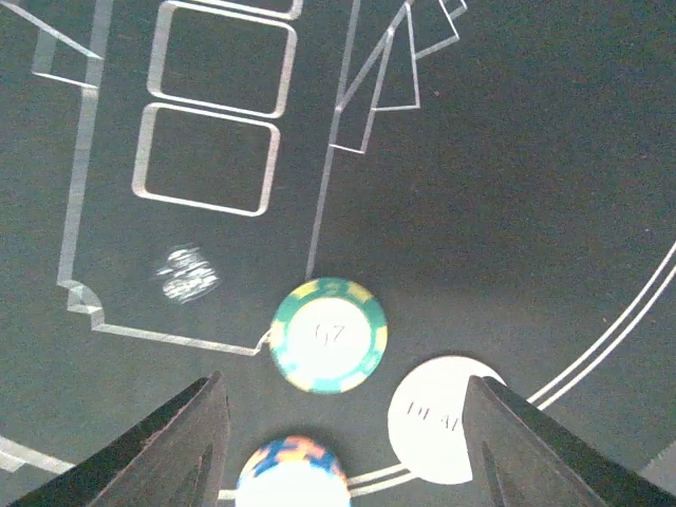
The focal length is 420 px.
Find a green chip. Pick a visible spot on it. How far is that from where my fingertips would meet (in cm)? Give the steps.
Where the fingertips would meet: at (345, 398), depth: about 9.6 cm
Green chip: at (330, 326), depth: about 14.3 cm
Ahead = object depth - fingertip depth = 14.3 - 9.6 = 4.7 cm
Right of the fingertips: about -0.4 cm
Down from the fingertips: about -0.8 cm
Distance = sqrt(ahead^2 + right^2 + down^2) = sqrt(4.7^2 + (-0.4)^2 + (-0.8)^2) = 4.8 cm
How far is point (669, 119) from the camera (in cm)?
15.4
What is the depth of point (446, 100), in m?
0.149
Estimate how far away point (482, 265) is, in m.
0.154
